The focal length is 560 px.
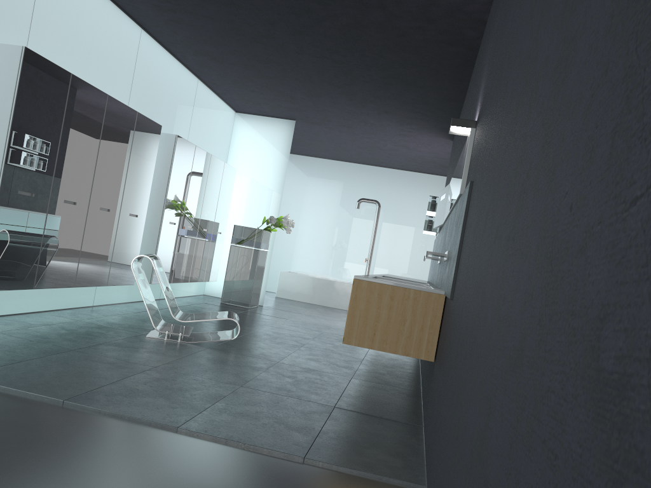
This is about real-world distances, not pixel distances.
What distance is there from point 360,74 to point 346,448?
224 inches

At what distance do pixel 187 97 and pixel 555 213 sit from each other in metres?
8.84

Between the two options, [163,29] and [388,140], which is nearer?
[163,29]

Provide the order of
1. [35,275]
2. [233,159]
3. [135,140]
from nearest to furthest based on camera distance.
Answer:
[35,275], [135,140], [233,159]

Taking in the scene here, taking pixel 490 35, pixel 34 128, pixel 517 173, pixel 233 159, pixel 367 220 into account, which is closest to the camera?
pixel 517 173

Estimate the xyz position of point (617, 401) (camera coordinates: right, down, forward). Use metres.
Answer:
(0.36, 0.18, 0.70)

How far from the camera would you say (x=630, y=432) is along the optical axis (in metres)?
0.65

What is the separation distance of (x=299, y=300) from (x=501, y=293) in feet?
40.0

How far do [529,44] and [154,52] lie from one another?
697 cm

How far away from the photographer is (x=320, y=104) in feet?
32.1

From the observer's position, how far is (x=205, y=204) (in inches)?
381

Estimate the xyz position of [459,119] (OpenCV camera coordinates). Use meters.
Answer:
(1.08, -1.10, 4.52)

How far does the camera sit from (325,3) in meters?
5.86

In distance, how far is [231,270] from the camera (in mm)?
10561

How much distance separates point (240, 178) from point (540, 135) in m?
10.2

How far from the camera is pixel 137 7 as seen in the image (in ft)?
22.6

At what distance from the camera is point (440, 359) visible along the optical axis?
12.7 feet

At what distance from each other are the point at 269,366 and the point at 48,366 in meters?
2.11

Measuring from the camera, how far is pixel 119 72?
283 inches

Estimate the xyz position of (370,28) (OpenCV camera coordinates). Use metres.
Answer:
(0.51, -2.54, 6.28)

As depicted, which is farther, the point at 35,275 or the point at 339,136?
the point at 339,136

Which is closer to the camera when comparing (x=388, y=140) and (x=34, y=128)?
(x=34, y=128)

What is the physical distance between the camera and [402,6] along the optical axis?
18.5 feet
